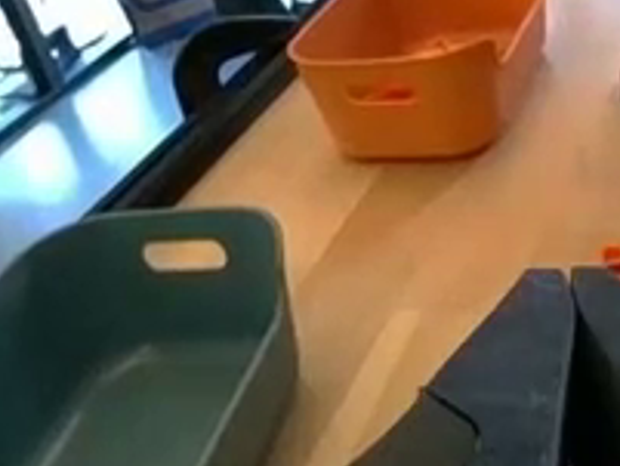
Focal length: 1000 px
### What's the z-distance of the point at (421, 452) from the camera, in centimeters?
About 6.6 cm.

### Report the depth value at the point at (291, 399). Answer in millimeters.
About 360 mm.

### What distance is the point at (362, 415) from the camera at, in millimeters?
About 345 mm.

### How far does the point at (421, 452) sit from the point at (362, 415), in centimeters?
About 28.3 cm.

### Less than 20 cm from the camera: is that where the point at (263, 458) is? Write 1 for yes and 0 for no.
0

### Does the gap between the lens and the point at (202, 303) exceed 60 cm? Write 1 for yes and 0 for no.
0

